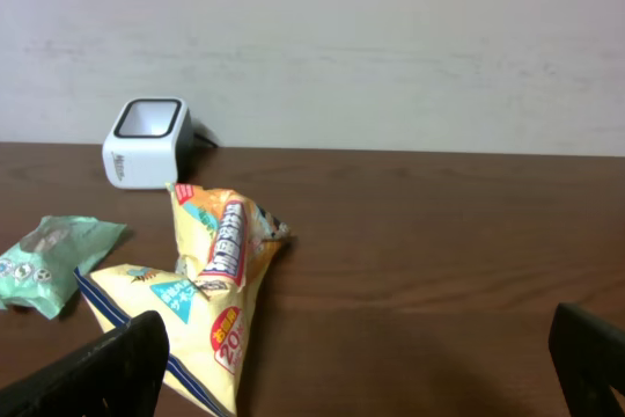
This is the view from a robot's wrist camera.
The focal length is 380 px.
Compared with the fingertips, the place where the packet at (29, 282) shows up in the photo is higher.
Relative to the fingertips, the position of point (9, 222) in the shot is higher.
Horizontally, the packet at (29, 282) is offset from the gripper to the left.
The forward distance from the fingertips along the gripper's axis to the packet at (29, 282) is 16.4 centimetres.
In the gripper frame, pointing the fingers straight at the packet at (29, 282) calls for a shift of 25.1 centimetres left and 10.2 centimetres down.
